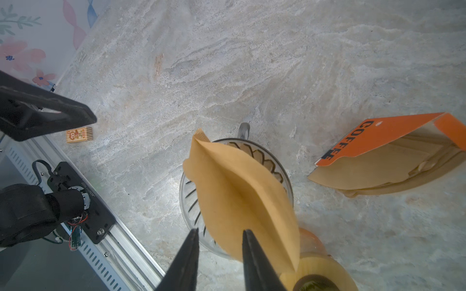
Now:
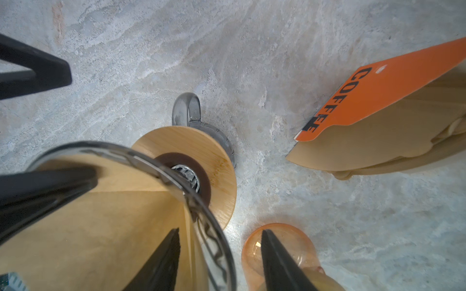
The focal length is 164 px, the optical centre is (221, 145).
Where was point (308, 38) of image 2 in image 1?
[329, 94]
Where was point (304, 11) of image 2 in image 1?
[327, 77]
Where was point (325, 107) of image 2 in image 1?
[340, 143]
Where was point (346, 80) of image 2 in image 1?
[356, 126]
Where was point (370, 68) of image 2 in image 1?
[372, 121]
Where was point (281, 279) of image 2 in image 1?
on the gripper
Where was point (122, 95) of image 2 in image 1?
[191, 117]
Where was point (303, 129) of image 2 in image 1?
[322, 158]
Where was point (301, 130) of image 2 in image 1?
[320, 158]
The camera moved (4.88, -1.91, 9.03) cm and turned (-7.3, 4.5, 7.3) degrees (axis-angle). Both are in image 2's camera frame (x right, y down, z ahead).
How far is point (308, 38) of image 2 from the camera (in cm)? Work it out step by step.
Match in image 1: (329, 94)
Lens distortion: small, but non-square pixels can throw off triangulation
Depth ≈ 21.1 cm
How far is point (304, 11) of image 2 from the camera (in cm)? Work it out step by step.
Match in image 1: (327, 77)
Lens distortion: small, but non-square pixels can throw off triangulation
Depth ≈ 20.8 cm
